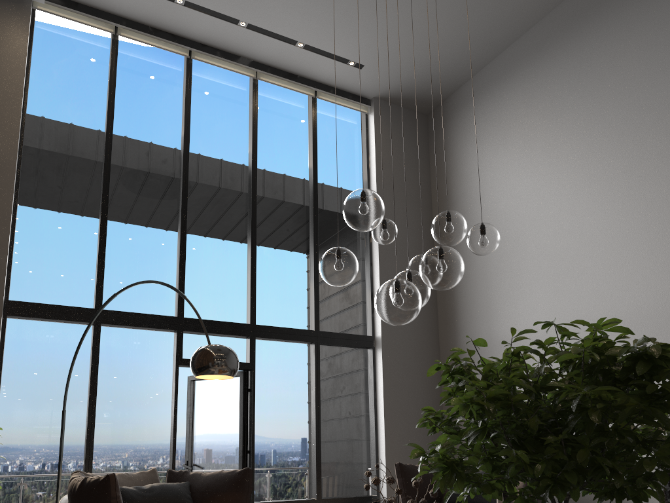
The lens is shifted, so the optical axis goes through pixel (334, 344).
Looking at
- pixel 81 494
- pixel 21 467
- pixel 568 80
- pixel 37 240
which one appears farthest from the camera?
pixel 568 80

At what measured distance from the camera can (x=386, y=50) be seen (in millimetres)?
7189

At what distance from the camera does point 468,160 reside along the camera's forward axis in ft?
25.2

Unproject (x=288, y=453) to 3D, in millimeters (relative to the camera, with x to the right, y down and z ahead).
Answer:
(-552, 1299, 6848)

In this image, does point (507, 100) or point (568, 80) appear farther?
point (507, 100)

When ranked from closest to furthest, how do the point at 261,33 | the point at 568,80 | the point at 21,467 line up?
the point at 21,467 → the point at 568,80 → the point at 261,33

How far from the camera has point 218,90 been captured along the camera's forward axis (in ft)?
23.8

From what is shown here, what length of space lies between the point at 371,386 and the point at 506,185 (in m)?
3.02

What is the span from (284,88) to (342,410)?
14.1 feet

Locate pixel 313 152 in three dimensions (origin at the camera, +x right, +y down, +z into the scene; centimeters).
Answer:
(-29, -257, 766)

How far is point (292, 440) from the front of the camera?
6.90 m

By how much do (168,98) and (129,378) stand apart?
342cm

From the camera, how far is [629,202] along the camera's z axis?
18.2 feet

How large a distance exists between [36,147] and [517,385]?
6806 mm

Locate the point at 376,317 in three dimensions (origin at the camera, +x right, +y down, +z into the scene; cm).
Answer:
(55, -37, 761)

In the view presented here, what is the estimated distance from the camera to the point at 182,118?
694 centimetres

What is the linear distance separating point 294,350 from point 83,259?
2600 mm

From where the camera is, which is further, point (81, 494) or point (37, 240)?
point (37, 240)

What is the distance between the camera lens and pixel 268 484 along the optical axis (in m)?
6.66

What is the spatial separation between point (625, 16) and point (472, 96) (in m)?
2.24

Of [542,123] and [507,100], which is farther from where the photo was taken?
[507,100]

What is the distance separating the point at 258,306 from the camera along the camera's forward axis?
6997 millimetres

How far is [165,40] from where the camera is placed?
22.3 ft
